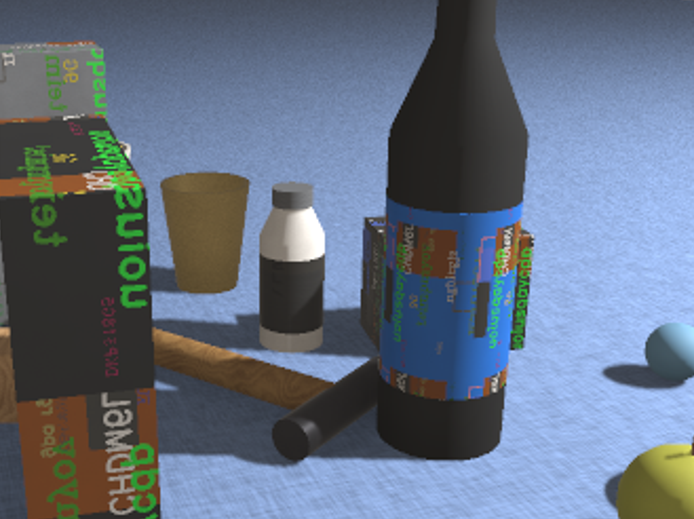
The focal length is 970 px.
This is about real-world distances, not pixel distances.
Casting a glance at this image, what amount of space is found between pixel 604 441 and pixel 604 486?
5.2 cm

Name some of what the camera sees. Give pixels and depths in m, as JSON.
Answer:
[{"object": "cup", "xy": [205, 228], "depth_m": 0.796}, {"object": "box", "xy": [81, 363], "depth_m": 0.386}, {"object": "bottle", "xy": [292, 271], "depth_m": 0.692}, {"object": "hammer", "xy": [277, 389], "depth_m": 0.615}]

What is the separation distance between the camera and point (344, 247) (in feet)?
3.131

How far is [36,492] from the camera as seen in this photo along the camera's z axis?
0.397 metres

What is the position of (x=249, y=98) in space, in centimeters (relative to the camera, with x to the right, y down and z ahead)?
(-18.1, -30.0, 180.1)

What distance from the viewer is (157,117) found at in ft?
5.274

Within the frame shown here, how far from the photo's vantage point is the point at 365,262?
74.1 cm

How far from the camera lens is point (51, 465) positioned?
1.298ft

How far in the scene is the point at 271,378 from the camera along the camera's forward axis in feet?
2.033

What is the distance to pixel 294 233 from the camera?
687 mm

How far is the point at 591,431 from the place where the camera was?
0.616 metres

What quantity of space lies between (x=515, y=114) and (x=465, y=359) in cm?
13.7

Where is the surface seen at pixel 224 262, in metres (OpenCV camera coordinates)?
(-0.104, 0.003, 0.816)
